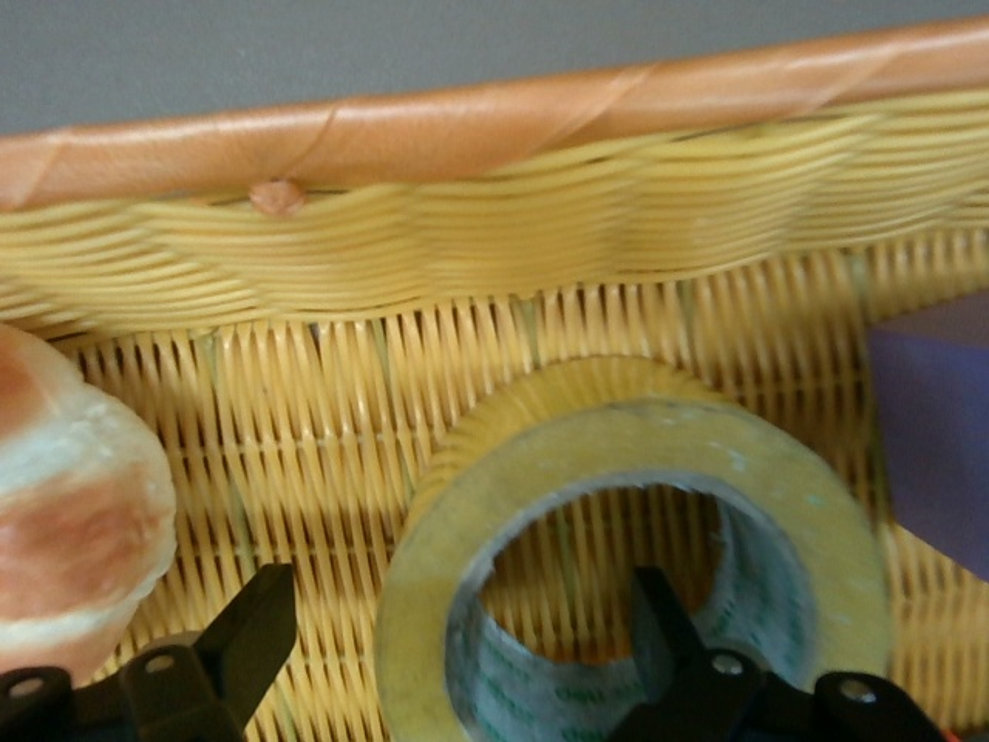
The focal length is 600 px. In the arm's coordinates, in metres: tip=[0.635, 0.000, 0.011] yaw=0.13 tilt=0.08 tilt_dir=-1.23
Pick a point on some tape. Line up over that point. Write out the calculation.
Tape: at (618, 449)
Where the gripper would land: (461, 604)
Offset right in the picture ≈ 0.033 m
Offset up in the picture ≈ 0.054 m
Picture right, in the arm's axes = (cos(yaw), sin(yaw)) = (cos(0.13), sin(0.13)) = (0.992, 0.130)
Picture up, in the arm's axes = (-sin(yaw), cos(yaw)) = (-0.130, 0.992)
Move = offset right × picture right + offset up × picture up = 0.033 × (0.992, 0.130) + 0.054 × (-0.130, 0.992) = (0.026, 0.058) m
New position = tip + move = (0.635, 0.000) + (0.026, 0.058) = (0.661, 0.058) m
Length of the move = √(0.026² + 0.058²) = 0.064 m
Lined up before the move (within 0.02 m)? 0.064 ≥ 0.02, so no
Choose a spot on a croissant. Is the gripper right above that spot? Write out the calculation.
Croissant: at (62, 526)
Where the gripper would land: (461, 604)
Offset right in the picture ≈ -0.081 m
Offset up in the picture ≈ 0.039 m
Picture right, in the arm's axes = (cos(yaw), sin(yaw)) = (cos(0.13), sin(0.13)) = (0.992, 0.130)
Picture up, in the arm's axes = (-sin(yaw), cos(yaw)) = (-0.130, 0.992)
Move = offset right × picture right + offset up × picture up = -0.081 × (0.992, 0.130) + 0.039 × (-0.130, 0.992) = (-0.085, 0.028) m
New position = tip + move = (0.635, 0.000) + (-0.085, 0.028) = (0.550, 0.028) m
Length of the move = √((-0.085)² + 0.028²) = 0.089 m
Lined up (within 0.02 m)? 0.089 ≥ 0.02, so no
